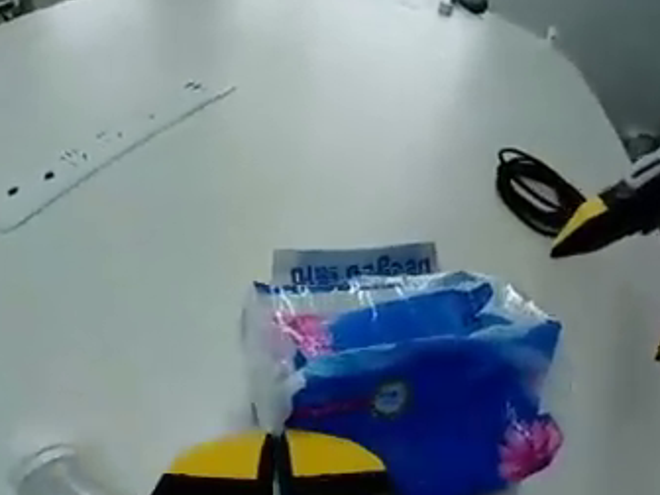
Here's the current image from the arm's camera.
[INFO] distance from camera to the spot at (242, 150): 342 mm
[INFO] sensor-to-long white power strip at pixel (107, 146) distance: 310 mm
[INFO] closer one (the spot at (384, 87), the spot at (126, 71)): the spot at (126, 71)
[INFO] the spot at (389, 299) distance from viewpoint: 165 mm
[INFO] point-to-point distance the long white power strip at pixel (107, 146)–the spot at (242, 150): 120 mm
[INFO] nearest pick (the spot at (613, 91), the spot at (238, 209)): the spot at (238, 209)
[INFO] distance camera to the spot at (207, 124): 361 mm
